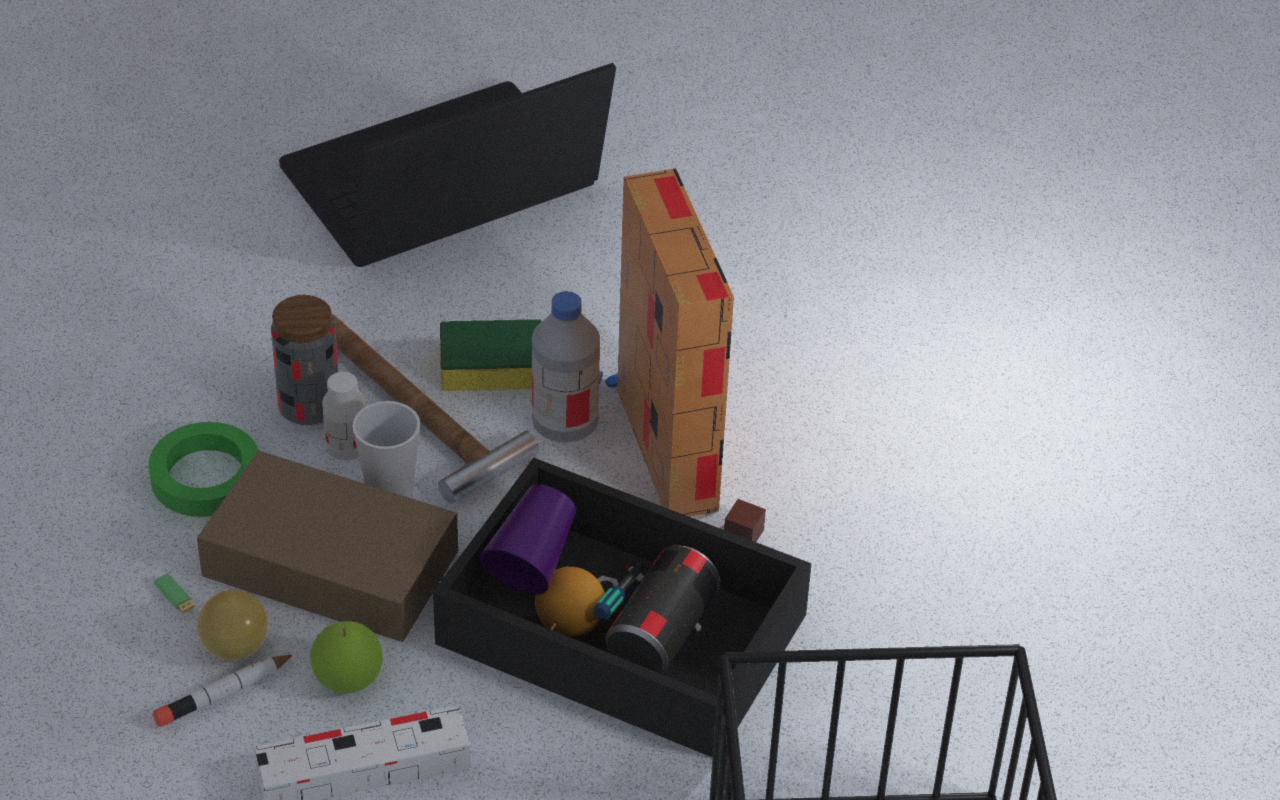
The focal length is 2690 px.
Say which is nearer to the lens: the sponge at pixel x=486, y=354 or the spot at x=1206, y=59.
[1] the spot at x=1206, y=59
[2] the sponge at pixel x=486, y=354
2
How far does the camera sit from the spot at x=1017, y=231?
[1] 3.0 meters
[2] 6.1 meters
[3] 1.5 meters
1
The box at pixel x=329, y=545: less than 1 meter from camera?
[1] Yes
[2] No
2
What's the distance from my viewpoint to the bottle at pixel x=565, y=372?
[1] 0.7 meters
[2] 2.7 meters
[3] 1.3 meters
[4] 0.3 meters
2
